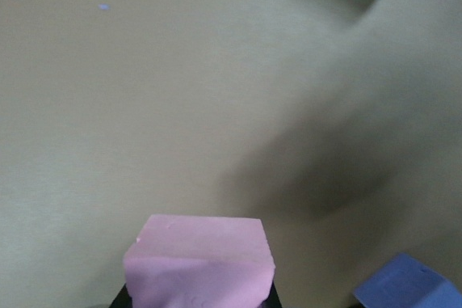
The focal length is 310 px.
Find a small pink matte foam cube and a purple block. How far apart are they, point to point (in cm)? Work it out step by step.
Small pink matte foam cube: at (199, 272), depth ~ 12.6 cm
Purple block: at (416, 303), depth ~ 23.8 cm
Difference in the image plane ~ 16.9 cm
Depth difference = 23.8 - 12.6 = 11.2 cm
Total distance = sqrt(difference in the image plane**2 + depth difference**2) = sqrt(16.9**2 + 11.2**2) = 20.3 cm
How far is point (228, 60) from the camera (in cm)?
26.3
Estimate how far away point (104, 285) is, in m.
0.29
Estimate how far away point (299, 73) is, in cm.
26.7
